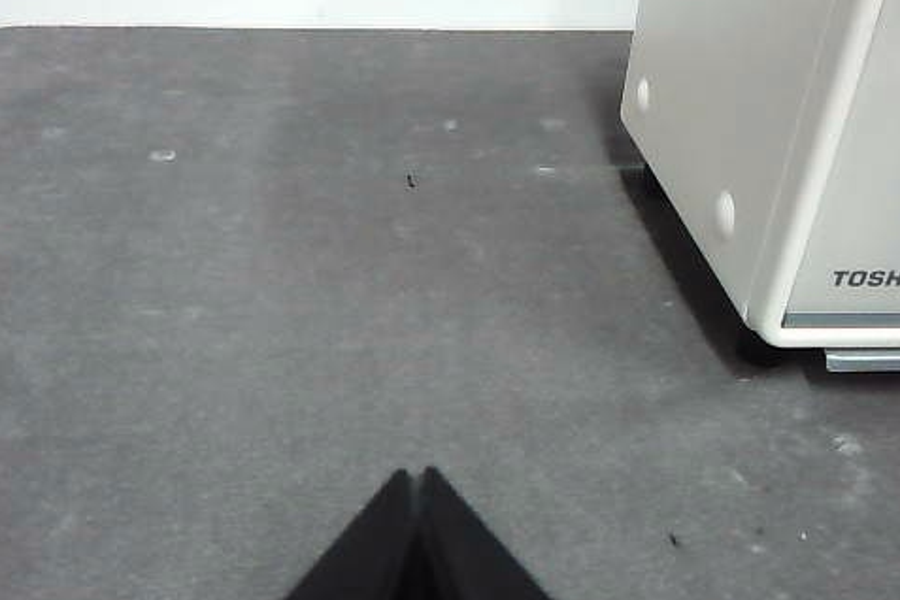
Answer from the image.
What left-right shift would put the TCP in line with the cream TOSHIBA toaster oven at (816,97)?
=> 4.8 in right to line up with the cream TOSHIBA toaster oven at (816,97).
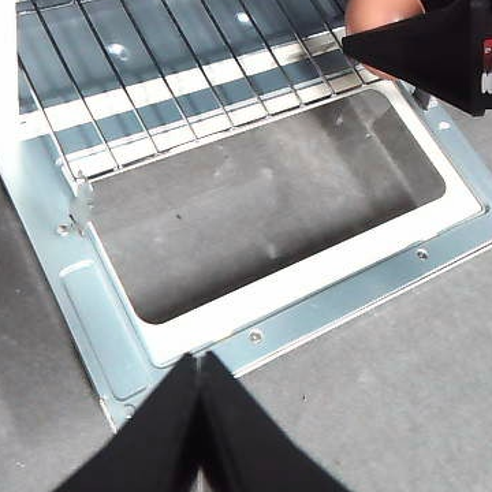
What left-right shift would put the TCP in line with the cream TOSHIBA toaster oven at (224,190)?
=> 0.6 in right to line up with the cream TOSHIBA toaster oven at (224,190).
